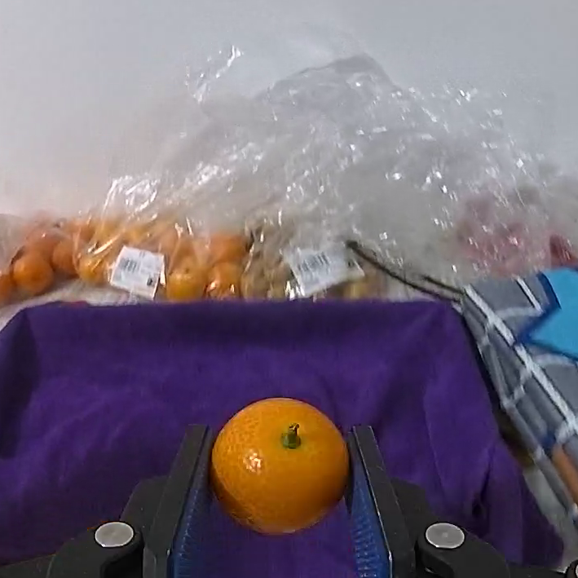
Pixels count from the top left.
In a Cartesian frame with y pointing up over the image, would subtracting the y of the smaller orange at [32, 271] from the y of the small orange at [280, 455] give a positive or negative number?
[A] positive
[B] negative
-> B
Sorting objects by depth in ascending order, with depth measured from the camera, which comes first, the smaller orange at [32, 271] or the small orange at [280, 455]?
[A] the small orange
[B] the smaller orange
-> A
If someone denied that the small orange at [280, 455] is farther from the camera than the smaller orange at [32, 271], would they be right or wrong?
[A] right
[B] wrong
-> A
If someone pokes the right side of the small orange at [280, 455] from the camera's perspective, does it slide closer or farther with respect to the smaller orange at [32, 271]?
[A] closer
[B] farther
-> A
